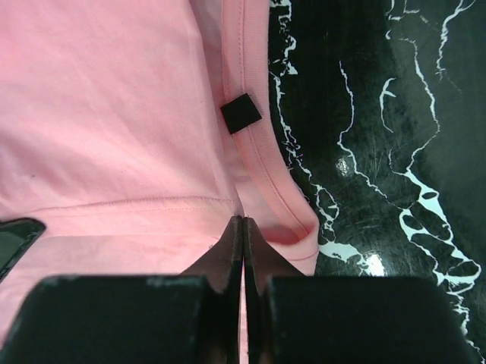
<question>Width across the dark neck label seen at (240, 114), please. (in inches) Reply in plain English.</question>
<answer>The width across the dark neck label seen at (240, 114) works out to 0.7 inches.</answer>
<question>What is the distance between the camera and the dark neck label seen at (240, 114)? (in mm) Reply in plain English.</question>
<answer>The dark neck label seen at (240, 114) sits 160 millimeters from the camera.</answer>
